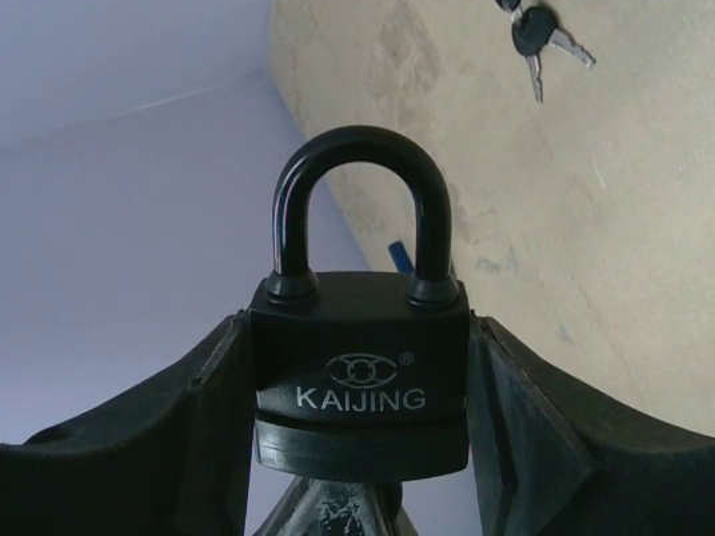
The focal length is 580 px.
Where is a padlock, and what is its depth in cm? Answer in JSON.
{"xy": [360, 332], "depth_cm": 13.3}
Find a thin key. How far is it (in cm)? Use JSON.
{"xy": [560, 39], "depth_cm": 34.2}
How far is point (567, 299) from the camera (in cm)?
43.5
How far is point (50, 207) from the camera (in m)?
0.773
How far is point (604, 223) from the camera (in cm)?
37.0
